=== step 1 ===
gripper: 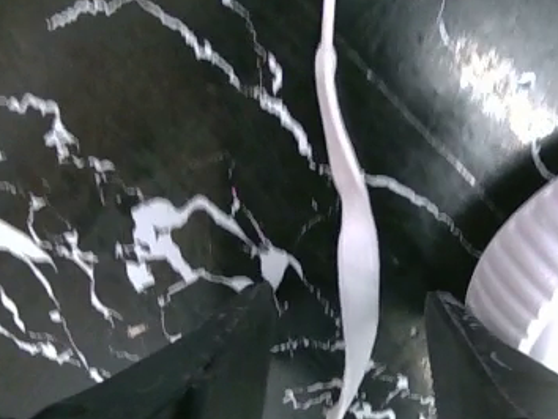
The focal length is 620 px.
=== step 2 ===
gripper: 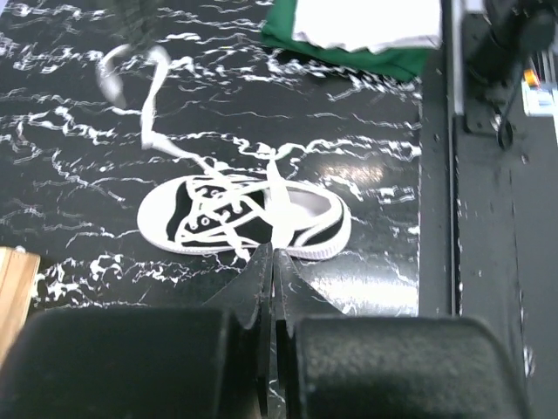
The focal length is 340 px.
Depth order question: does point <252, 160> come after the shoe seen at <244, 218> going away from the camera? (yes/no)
yes
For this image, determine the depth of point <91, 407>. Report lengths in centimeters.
By my estimate, point <91, 407> is 2.9 centimetres from the camera.
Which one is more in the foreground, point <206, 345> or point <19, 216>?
In this photo, of point <206, 345> and point <19, 216>, the one closer to the camera is point <206, 345>.
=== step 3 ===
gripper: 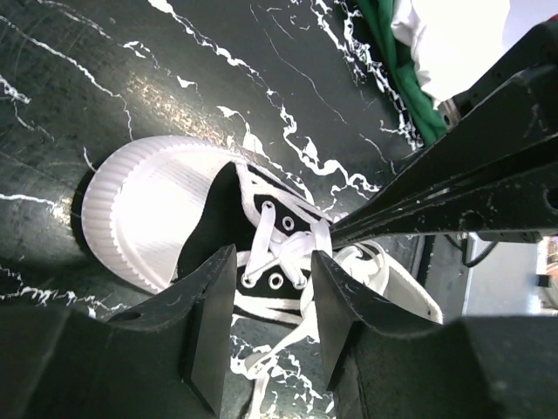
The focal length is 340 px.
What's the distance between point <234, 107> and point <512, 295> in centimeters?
Between point <234, 107> and point <512, 295>, the distance is 66.0 centimetres.
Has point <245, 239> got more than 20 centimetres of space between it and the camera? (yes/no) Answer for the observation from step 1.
no
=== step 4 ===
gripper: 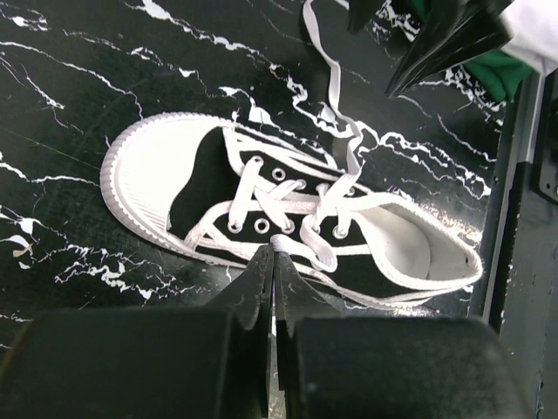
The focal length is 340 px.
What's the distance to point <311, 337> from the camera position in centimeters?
Relative to the camera, point <311, 337> sits at a depth of 3.4 centimetres.
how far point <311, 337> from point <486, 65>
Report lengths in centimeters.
distance from point <311, 337> to point <486, 65> is roughly 41.8 centimetres
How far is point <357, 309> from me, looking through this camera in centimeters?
Looking through the camera, point <357, 309> is about 27.8 centimetres away.
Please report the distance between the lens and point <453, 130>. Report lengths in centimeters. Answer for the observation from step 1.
The camera sees point <453, 130> at a depth of 13.7 centimetres.
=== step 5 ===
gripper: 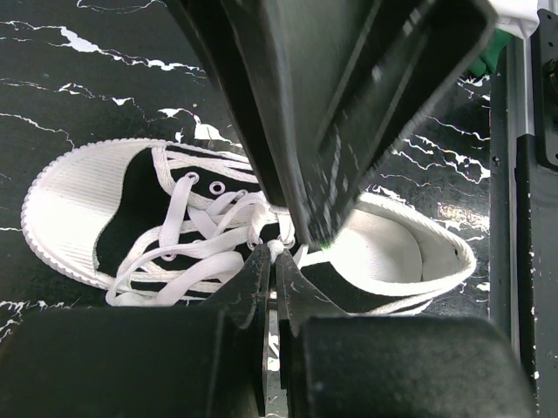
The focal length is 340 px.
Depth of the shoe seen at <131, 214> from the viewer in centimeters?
The picture puts the shoe seen at <131, 214> at a depth of 18.2 centimetres.
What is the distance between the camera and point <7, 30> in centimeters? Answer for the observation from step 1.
Point <7, 30> sits 14.7 centimetres from the camera.
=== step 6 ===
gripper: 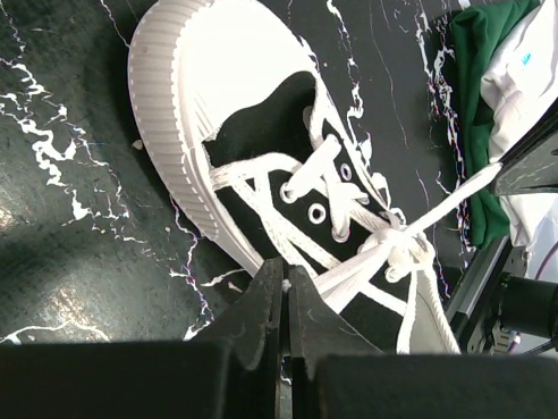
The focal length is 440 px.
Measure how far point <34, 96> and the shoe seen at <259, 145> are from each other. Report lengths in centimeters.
The shoe seen at <259, 145> lies at a distance from point <34, 96> of about 8.4 centimetres.
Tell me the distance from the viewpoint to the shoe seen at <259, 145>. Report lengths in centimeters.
The shoe seen at <259, 145> lies at roughly 18.5 centimetres from the camera.
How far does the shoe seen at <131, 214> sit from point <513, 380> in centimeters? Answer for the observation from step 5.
In the real scene, point <513, 380> and the shoe seen at <131, 214> are separated by 18.3 centimetres, point to point.
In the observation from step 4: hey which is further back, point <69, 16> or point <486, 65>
In terms of distance to the camera, between point <69, 16> and point <486, 65> the larger belongs to point <486, 65>.
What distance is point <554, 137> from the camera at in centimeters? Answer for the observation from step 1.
The distance from the camera to point <554, 137> is 13.4 centimetres.
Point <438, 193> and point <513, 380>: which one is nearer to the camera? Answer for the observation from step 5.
When point <438, 193> and point <513, 380> are compared by distance to the camera, the closer is point <513, 380>.
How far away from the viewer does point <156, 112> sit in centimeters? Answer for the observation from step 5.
Point <156, 112> lies at roughly 24.2 centimetres from the camera.
